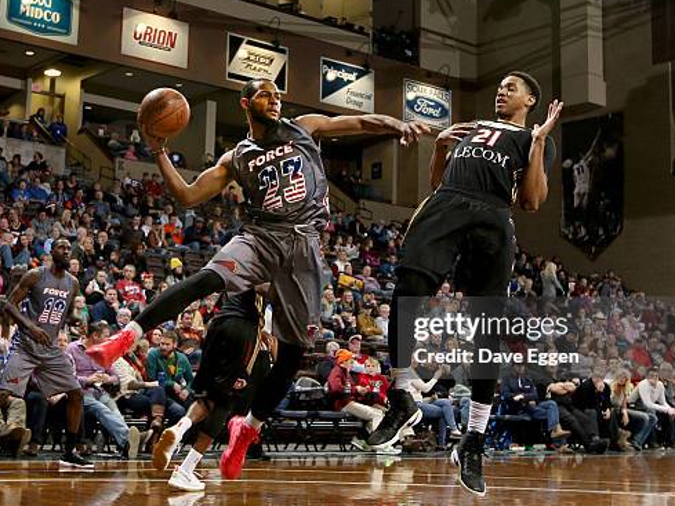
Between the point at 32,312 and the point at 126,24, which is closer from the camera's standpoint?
the point at 32,312

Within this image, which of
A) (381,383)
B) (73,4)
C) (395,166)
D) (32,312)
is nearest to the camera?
(32,312)

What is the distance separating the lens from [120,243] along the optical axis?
15935 mm

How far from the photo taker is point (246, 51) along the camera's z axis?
77.5 ft

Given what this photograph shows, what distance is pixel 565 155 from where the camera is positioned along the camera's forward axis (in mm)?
26003

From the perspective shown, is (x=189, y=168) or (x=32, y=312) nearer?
(x=32, y=312)

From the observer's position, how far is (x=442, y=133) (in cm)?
515

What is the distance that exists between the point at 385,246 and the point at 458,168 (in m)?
17.2

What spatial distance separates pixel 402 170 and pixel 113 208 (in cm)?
1175

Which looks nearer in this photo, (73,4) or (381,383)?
(381,383)

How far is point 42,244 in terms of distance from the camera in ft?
45.4

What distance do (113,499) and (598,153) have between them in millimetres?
22033

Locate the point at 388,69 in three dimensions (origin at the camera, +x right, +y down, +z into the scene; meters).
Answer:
(1.39, -5.01, 26.29)

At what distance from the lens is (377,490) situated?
20.7 ft

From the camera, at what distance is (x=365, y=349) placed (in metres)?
14.2

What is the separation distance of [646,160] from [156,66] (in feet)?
40.5

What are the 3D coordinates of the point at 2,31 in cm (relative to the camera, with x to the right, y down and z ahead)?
(-696, -461, 1986)

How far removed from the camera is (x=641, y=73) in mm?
24687

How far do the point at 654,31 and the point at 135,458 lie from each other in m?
19.6

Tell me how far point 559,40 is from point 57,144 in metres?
13.4

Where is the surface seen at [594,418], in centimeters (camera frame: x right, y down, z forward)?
(350, 226, 1328)

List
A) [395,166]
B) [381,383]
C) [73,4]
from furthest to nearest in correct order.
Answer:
[395,166]
[73,4]
[381,383]

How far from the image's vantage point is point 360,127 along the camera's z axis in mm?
5403
